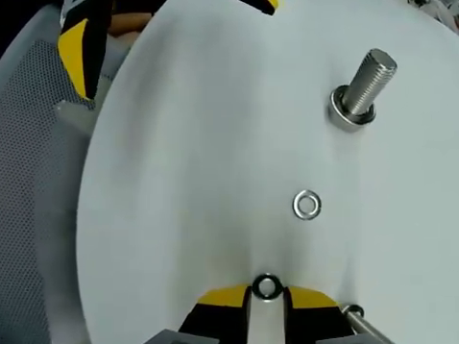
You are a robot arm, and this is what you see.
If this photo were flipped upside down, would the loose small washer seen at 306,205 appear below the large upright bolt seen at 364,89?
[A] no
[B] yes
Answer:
A
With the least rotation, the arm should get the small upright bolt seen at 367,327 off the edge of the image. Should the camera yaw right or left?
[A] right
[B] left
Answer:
B
